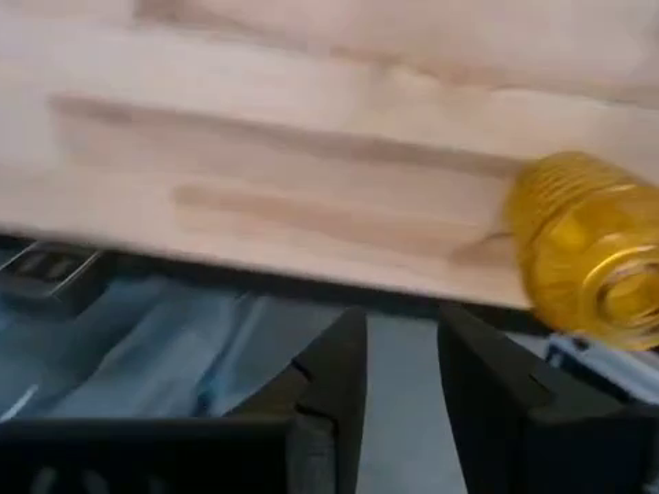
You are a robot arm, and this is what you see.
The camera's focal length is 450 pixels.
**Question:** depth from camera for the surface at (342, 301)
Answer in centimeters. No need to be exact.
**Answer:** 30

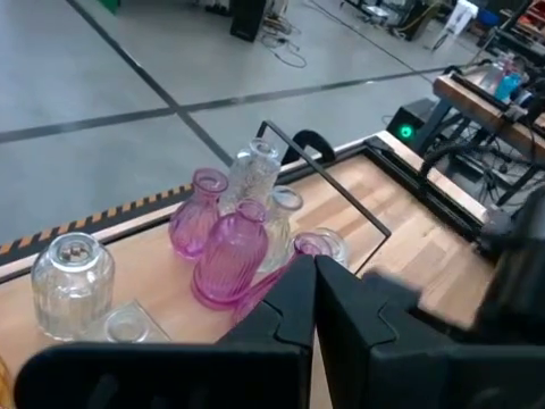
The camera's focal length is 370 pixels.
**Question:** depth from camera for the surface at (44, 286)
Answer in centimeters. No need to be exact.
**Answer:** 28

